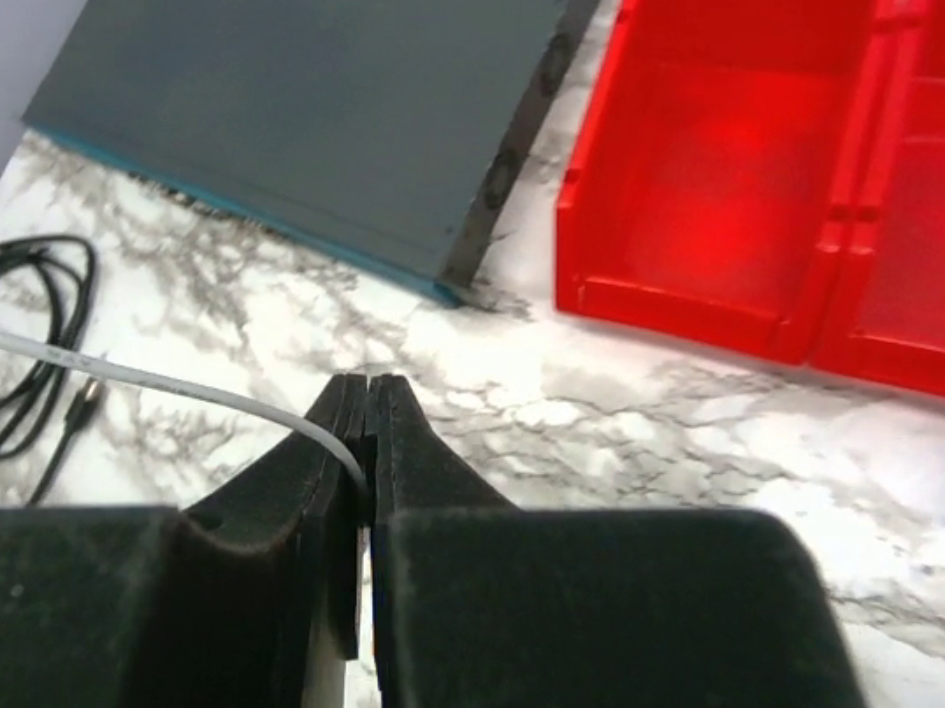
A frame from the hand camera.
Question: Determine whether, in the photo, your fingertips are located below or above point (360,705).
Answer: above

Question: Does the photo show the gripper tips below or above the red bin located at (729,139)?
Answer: below

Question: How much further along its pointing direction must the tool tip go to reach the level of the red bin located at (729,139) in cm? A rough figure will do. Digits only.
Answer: 23

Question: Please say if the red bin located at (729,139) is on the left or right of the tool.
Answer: right

